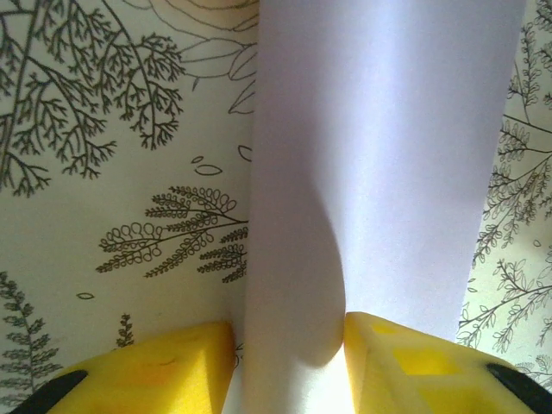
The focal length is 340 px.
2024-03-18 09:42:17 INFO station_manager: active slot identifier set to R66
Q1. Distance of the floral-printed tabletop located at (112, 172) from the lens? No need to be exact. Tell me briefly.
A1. About 71 millimeters from the camera.

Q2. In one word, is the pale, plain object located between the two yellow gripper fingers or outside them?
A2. Between

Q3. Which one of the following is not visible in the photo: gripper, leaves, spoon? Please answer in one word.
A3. Spoon

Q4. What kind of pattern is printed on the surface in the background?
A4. Dark line-drawn leaves and branches

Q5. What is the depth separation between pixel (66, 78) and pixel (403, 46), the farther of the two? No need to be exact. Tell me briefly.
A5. 22 millimeters behind.

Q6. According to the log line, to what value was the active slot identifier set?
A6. R66

